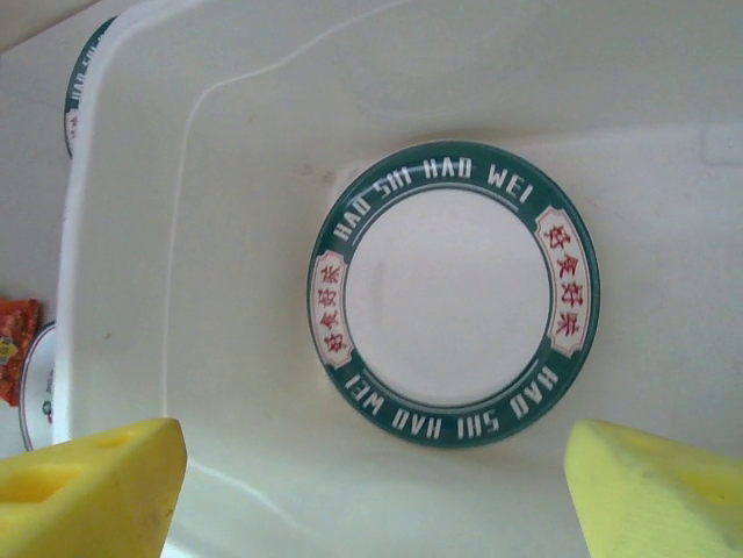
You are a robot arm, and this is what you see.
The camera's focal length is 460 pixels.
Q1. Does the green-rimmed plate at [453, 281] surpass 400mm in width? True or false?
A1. false

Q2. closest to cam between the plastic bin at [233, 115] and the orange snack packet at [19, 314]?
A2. the plastic bin

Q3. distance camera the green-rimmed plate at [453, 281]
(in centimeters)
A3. approximately 28.8cm

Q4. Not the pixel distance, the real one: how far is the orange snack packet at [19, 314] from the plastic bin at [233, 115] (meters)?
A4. approximately 0.482m

